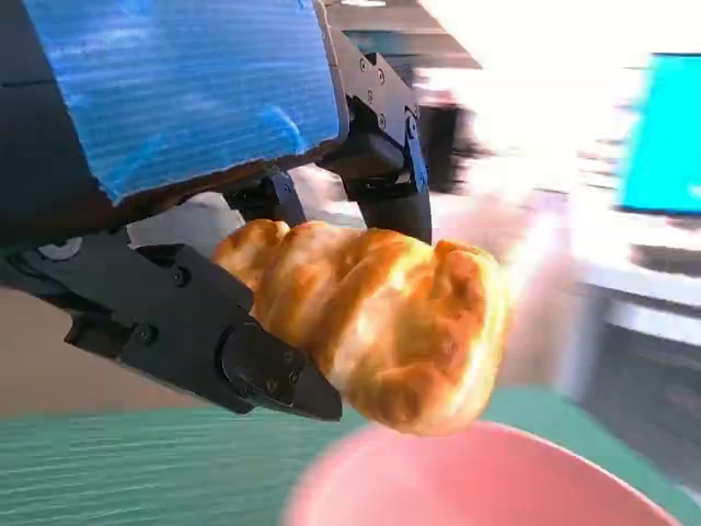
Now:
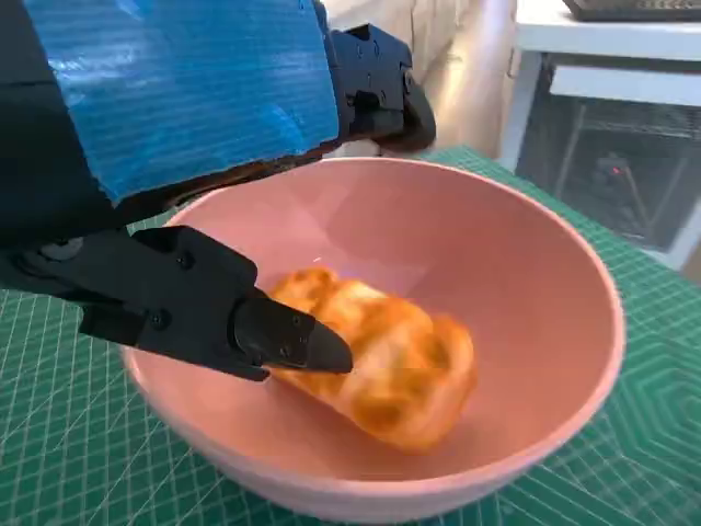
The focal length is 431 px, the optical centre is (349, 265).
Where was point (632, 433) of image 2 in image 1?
out of view
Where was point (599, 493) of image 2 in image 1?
out of view
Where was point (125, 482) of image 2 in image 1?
out of view
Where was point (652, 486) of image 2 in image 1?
out of view
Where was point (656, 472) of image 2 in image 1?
out of view
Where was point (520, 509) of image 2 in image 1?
out of view
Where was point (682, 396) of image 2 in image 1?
out of view
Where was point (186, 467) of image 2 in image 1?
out of view
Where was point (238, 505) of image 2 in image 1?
out of view
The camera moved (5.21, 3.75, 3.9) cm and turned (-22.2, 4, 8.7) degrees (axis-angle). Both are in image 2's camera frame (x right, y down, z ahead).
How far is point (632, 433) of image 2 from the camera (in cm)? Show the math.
In image 1: out of view, so can't triangulate
Estimated depth ≈ 21.9 cm
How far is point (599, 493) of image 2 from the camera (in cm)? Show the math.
In image 1: out of view, so can't triangulate
Estimated depth ≈ 19.5 cm
